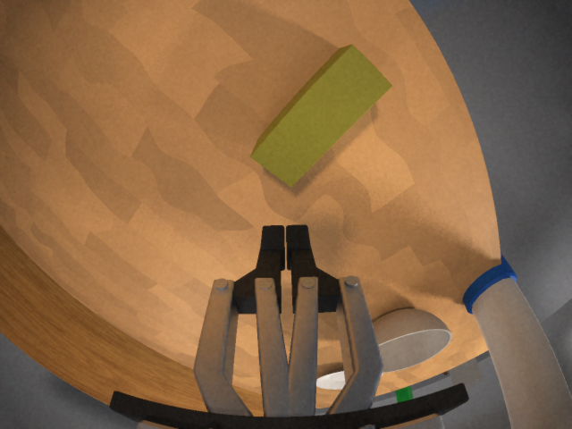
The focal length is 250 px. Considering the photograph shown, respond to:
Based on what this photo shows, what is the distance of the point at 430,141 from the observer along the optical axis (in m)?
0.161

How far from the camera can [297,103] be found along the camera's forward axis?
0.118 metres

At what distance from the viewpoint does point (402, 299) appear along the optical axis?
0.887ft

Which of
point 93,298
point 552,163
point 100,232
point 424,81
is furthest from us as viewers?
point 552,163

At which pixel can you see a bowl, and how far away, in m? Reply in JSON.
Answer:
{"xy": [410, 344], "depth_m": 0.302}

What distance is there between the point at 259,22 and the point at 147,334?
473mm

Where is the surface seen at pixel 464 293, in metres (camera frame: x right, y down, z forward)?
(0.248, 0.110, 0.270)

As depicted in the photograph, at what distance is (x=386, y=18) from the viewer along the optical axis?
114 mm

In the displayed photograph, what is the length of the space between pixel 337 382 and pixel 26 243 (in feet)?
2.180

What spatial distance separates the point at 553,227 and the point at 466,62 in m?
1.630

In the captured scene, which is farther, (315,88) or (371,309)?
(371,309)

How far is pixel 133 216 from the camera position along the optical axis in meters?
0.210

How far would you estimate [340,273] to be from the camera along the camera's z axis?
24.2 cm

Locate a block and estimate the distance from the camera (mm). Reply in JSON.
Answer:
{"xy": [320, 114], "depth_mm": 121}

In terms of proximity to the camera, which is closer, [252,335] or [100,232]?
[100,232]

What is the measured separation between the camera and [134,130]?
0.529ft

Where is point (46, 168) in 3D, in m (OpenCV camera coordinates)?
(-0.262, -0.050, 0.177)

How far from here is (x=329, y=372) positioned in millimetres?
414

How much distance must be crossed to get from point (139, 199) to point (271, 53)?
165 mm
